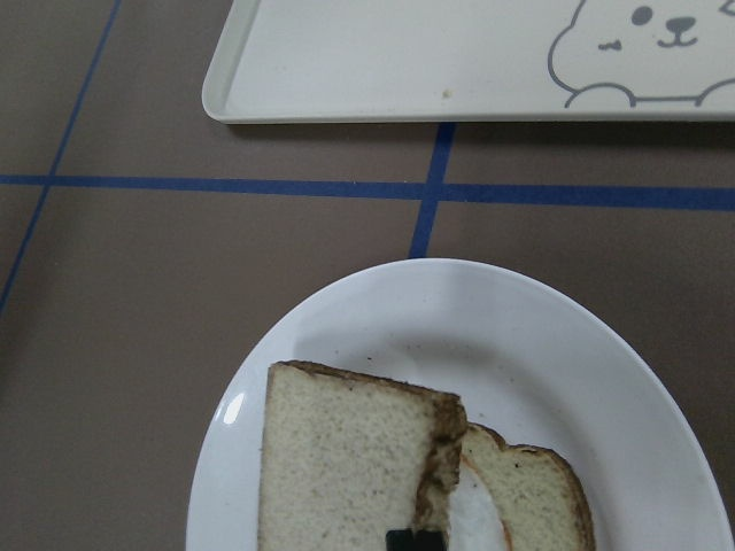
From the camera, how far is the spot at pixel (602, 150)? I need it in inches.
9.8
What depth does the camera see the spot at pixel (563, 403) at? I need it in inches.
8.0
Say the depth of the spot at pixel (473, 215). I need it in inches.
10.7
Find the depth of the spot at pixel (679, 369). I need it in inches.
8.2
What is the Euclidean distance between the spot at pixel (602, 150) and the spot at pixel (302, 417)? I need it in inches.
7.2
